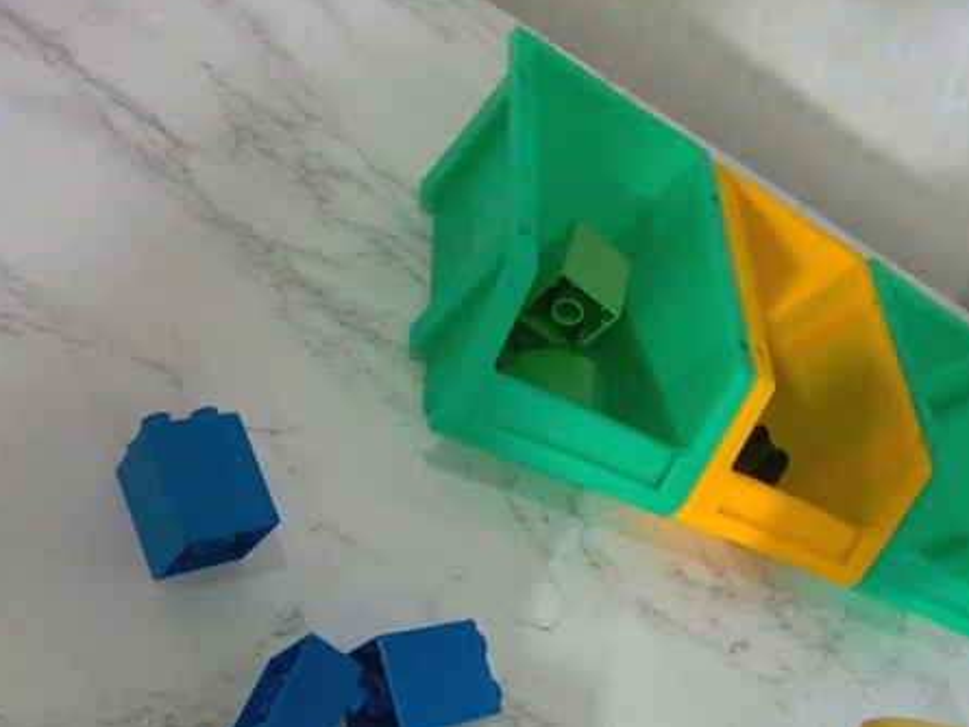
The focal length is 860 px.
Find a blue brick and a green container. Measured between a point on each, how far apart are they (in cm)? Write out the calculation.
Blue brick: pixel (194, 486), depth ≈ 24.7 cm
Green container: pixel (562, 164), depth ≈ 40.4 cm
Difference across the image ≈ 20.6 cm
Depth difference = 40.4 − 24.7 = 15.7 cm
Distance = √(difference across the image² + depth difference²) = √(20.6² + 15.7²) = 25.9 cm
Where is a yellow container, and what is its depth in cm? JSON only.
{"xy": [832, 403], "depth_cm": 44.6}
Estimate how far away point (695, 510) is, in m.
0.362
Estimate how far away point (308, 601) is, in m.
0.286
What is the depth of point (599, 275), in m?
0.355
